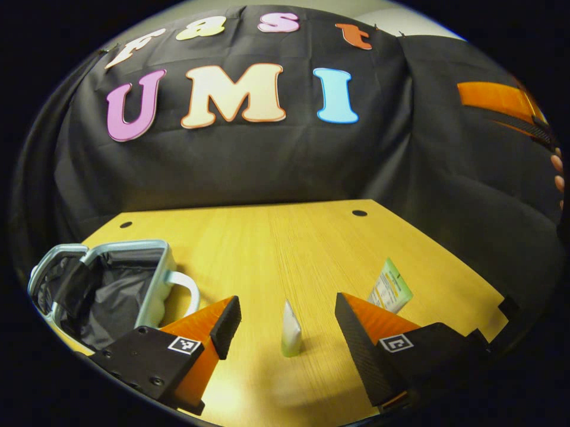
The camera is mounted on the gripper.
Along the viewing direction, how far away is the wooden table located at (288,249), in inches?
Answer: About 16.4 inches
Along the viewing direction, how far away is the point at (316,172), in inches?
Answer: About 26.5 inches
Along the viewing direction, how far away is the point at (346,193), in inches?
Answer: About 28.6 inches
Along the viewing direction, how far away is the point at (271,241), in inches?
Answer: About 17.7 inches
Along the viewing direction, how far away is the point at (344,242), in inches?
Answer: About 17.2 inches
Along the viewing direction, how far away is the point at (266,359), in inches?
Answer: About 6.5 inches
